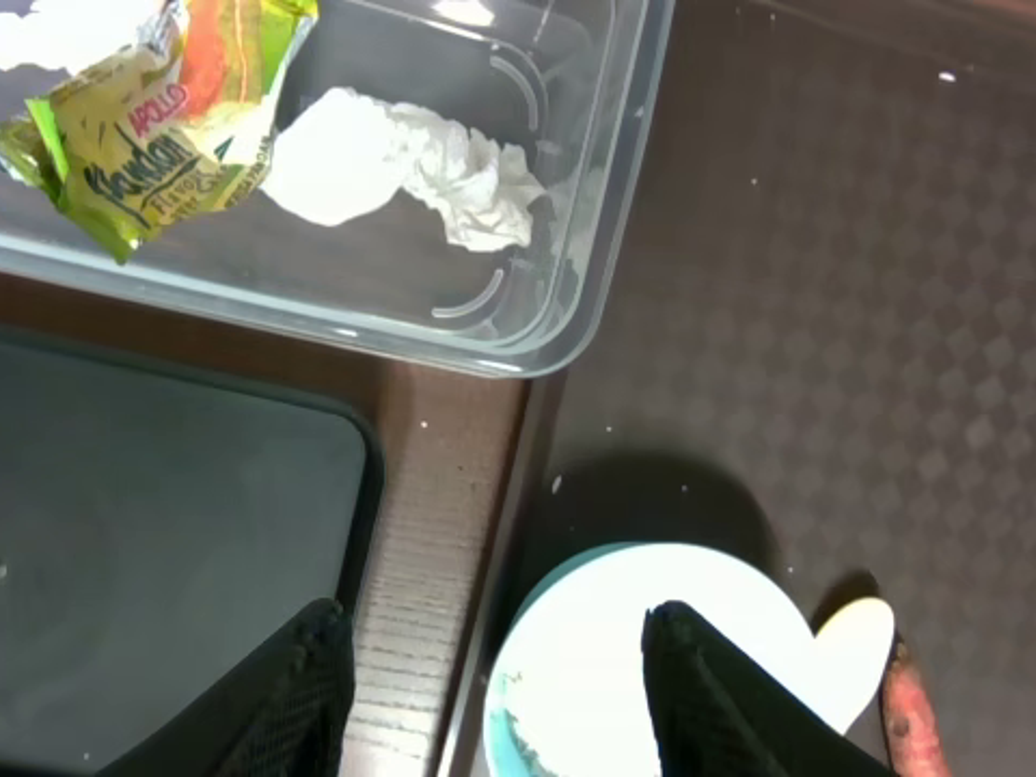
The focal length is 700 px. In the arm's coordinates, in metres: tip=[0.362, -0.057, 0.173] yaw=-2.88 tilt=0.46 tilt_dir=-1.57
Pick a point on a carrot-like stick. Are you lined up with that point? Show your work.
Carrot-like stick: pixel (911, 724)
Going straight down, the gripper lands at: (435, 467)
Offset right in the image: about 0.194 m
Offset up in the image: about -0.105 m
Image right, in the arm's axes = (cos(yaw), sin(yaw)) = (cos(-2.88), sin(-2.88)) = (-0.966, -0.259)
Image up, in the arm's axes = (-sin(yaw), cos(yaw)) = (0.259, -0.966)
Move = offset right * image right + offset up * image up = 0.194 * (-0.966, -0.259) + (-0.105) * (0.259, -0.966) = (-0.215, 0.051) m
Goal = tip + move = (0.362, -0.057) + (-0.215, 0.051) = (0.147, -0.006) m
Distance to move = sqrt((-0.215)^2 + 0.051^2) = 0.221 m
Lined up (within 0.02 m)? 0.221 >= 0.02, so no
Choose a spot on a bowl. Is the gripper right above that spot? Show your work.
Bowl: pixel (577, 670)
Going straight down, the gripper lands at: (435, 467)
Offset right in the image: about 0.055 m
Offset up in the image: about -0.078 m
Image right, in the arm's axes = (cos(yaw), sin(yaw)) = (cos(-2.88), sin(-2.88)) = (-0.966, -0.259)
Image up, in the arm's axes = (-sin(yaw), cos(yaw)) = (0.259, -0.966)
Move = offset right * image right + offset up * image up = 0.055 * (-0.966, -0.259) + (-0.078) * (0.259, -0.966) = (-0.073, 0.061) m
Goal = tip + move = (0.362, -0.057) + (-0.073, 0.061) = (0.289, 0.004) m
Distance to move = sqrt((-0.073)^2 + 0.061^2) = 0.095 m
Lined up (within 0.02 m)? 0.095 >= 0.02, so no
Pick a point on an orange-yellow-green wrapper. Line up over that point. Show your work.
Orange-yellow-green wrapper: pixel (145, 130)
Going straight down, the gripper lands at: (435, 467)
Offset right in the image: about -0.091 m
Offset up in the image: about 0.111 m
Image right, in the arm's axes = (cos(yaw), sin(yaw)) = (cos(-2.88), sin(-2.88)) = (-0.966, -0.259)
Image up, in the arm's axes = (-sin(yaw), cos(yaw)) = (0.259, -0.966)
Move = offset right * image right + offset up * image up = -0.091 * (-0.966, -0.259) + 0.111 * (0.259, -0.966) = (0.117, -0.084) m
Goal = tip + move = (0.362, -0.057) + (0.117, -0.084) = (0.479, -0.141) m
Distance to move = sqrt(0.117^2 + (-0.084)^2) = 0.144 m
Lined up to begin with (within 0.02 m)? 0.144 >= 0.02, so no
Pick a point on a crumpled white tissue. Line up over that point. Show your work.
Crumpled white tissue: pixel (415, 173)
Going straight down, the gripper lands at: (435, 467)
Offset right in the image: about -0.009 m
Offset up in the image: about 0.107 m
Image right, in the arm's axes = (cos(yaw), sin(yaw)) = (cos(-2.88), sin(-2.88)) = (-0.966, -0.259)
Image up, in the arm's axes = (-sin(yaw), cos(yaw)) = (0.259, -0.966)
Move = offset right * image right + offset up * image up = -0.009 * (-0.966, -0.259) + 0.107 * (0.259, -0.966) = (0.036, -0.101) m
Goal = tip + move = (0.362, -0.057) + (0.036, -0.101) = (0.398, -0.158) m
Distance to move = sqrt(0.036^2 + (-0.101)^2) = 0.107 m
Lined up to begin with (within 0.02 m)? 0.107 >= 0.02, so no
